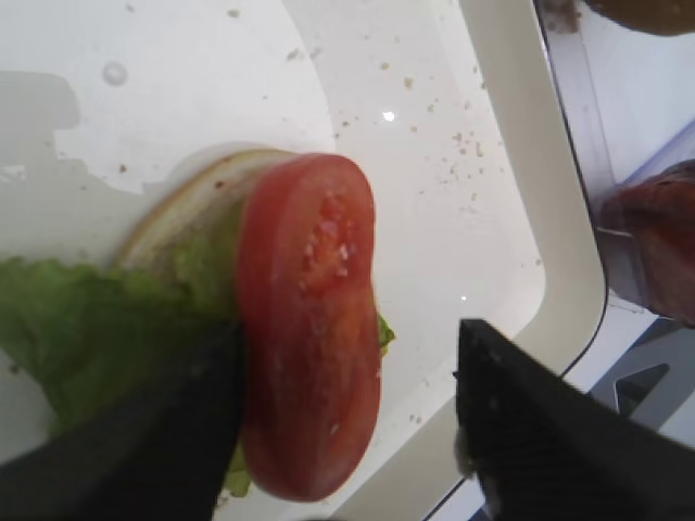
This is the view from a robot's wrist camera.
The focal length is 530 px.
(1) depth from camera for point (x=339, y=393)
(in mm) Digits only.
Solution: 133
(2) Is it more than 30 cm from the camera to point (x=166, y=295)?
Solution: No.
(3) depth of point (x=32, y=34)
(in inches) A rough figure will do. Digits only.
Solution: 5
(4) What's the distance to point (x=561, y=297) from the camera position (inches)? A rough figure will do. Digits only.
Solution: 9
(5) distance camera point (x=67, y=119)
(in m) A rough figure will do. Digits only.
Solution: 0.14
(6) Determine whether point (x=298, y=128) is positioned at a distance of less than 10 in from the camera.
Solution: Yes.
